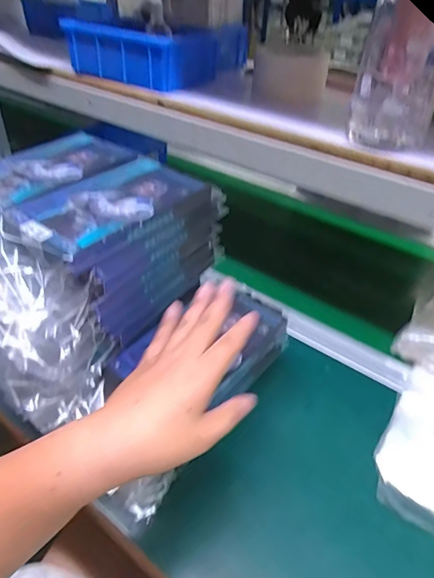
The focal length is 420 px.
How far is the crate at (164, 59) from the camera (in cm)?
63.6
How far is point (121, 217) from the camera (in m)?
0.37
